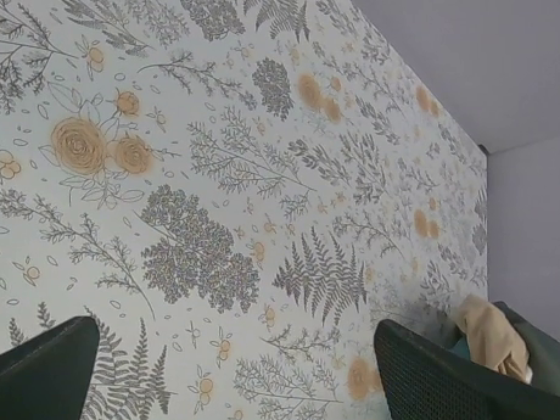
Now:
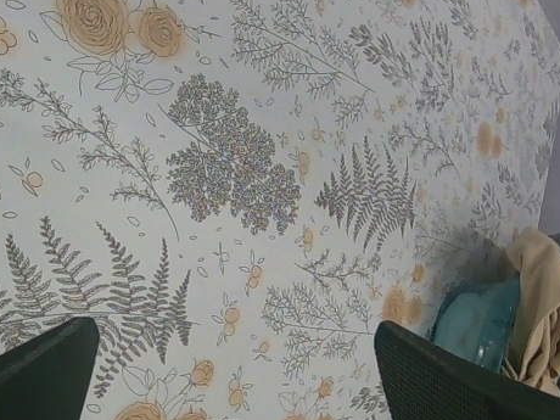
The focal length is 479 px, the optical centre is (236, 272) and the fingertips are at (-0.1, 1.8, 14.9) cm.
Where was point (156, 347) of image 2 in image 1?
[139, 415]
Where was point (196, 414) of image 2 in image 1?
out of view
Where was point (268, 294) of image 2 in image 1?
[238, 365]
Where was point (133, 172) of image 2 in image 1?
[113, 264]
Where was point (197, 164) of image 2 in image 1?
[167, 256]
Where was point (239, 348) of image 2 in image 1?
[215, 416]
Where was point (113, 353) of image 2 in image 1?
out of view
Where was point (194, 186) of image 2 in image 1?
[165, 274]
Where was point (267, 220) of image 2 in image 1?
[231, 301]
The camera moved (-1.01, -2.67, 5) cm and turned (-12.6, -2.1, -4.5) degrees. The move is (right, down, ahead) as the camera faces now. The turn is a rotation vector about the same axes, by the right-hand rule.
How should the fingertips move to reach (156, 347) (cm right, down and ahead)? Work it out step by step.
In image 1: (139, 415)
Lens distortion: small
Without the rotation = (139, 415) rotated by (12.6, 2.1, 4.5) degrees = (154, 298)
Parallax in y = 298 - 347 = -49 px
Pixels from centre = 298 - 272 = 26 px
Depth = (focal length × move down - pixels from centre × move ahead) / parallax = (479 × (-2.67) - 26 × 5) / (-49) = (-1278.93 - 130) / (-49) = -1408.93 / (-49) = 28.8 cm
Right of the camera = (x - centre x) × depth / focal length = (156 - 236) × 28.8 / 479 = -4.8 cm
Down from the camera = (y - centre y) × depth / focal length = (347 - 272) × 28.8 / 479 = 4.5 cm
From the fingertips = (right, down, depth) - fingertips = (-4.8, 4.5, 28.8) - (-0.1, 1.8, 14.9) = (-4.7, 2.7, 13.9) cm
Is that point where the fingertips would close? no
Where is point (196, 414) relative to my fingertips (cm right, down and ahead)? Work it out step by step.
In image 1: out of view, so can't triangulate
Estimated depth ≈ 32.0 cm
Right of the camera = (x - centre x) × depth / focal length = (196 - 236) × 32.0 / 479 = -2.7 cm
Down from the camera = (y - centre y) × depth / focal length = (414 - 272) × 32.0 / 479 = 9.5 cm
From the fingertips = (right, down, depth) - fingertips = (-2.7, 9.5, 32.0) - (-0.1, 1.8, 14.9) = (-2.6, 7.7, 17.1) cm
Is that point where the fingertips would close? no
